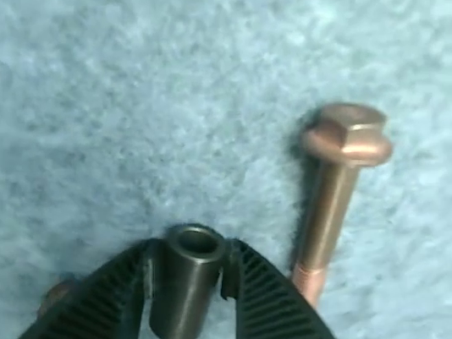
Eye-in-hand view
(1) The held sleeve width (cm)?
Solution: 2.0 centimeters
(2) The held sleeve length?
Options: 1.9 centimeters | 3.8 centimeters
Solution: 3.8 centimeters
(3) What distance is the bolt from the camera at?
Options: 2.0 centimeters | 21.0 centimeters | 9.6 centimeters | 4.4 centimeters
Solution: 9.6 centimeters
